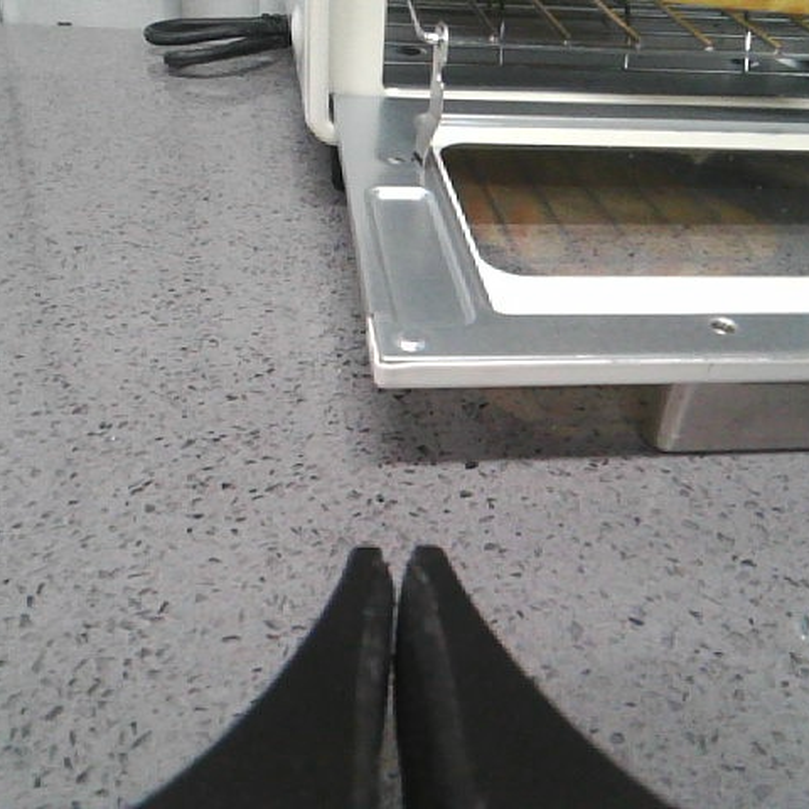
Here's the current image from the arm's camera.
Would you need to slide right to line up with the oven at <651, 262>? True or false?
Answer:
true
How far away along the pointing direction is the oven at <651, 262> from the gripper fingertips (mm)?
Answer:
195 mm
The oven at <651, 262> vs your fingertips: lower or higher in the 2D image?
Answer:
higher
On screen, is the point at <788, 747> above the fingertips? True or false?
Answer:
false
